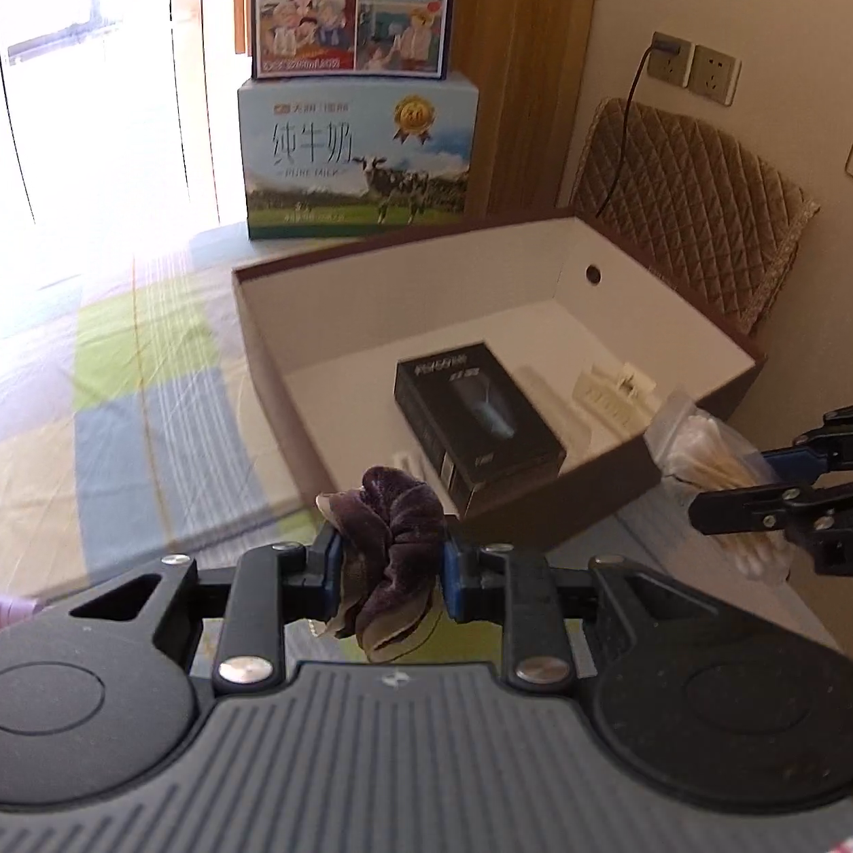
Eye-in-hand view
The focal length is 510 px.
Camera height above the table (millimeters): 311
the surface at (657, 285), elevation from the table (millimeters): 104
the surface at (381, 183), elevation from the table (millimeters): 79
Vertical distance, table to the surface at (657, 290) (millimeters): 100
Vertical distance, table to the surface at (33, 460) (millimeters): 0
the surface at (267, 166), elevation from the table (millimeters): 103
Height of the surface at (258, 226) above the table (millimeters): 22
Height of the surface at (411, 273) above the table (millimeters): 79
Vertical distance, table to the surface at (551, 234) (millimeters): 94
